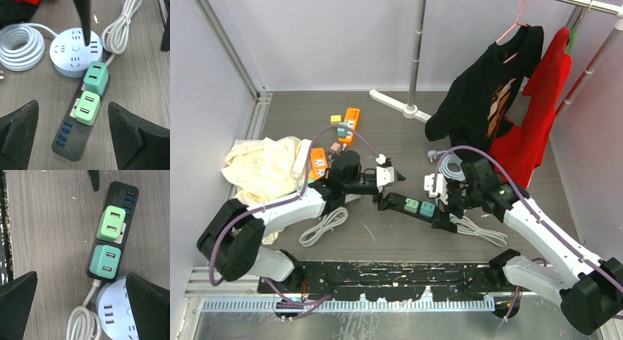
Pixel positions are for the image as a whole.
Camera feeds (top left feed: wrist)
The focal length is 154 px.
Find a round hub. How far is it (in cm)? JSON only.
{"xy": [75, 53], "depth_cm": 30.6}
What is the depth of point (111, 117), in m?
0.136
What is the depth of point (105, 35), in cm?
30.4
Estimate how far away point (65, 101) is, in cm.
29.7
